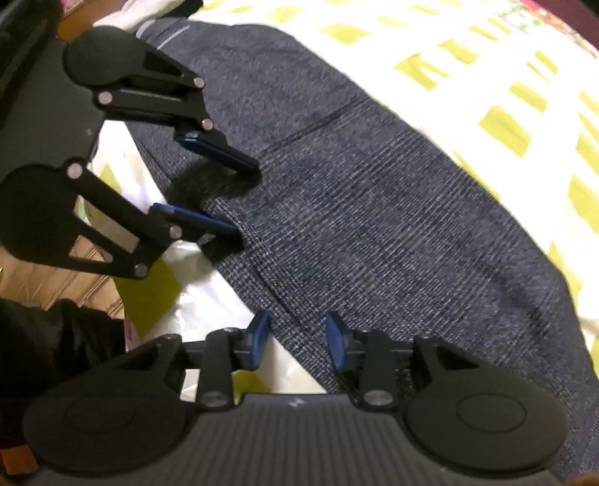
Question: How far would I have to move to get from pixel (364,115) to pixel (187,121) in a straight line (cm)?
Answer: about 13.6 cm

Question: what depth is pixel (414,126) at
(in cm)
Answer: about 20.1 cm

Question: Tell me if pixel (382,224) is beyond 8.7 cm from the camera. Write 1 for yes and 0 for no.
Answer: 1

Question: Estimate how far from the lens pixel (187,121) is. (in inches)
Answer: about 5.9 in

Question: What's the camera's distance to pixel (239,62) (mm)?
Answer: about 253 mm

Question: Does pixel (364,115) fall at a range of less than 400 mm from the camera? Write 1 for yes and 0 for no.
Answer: 1

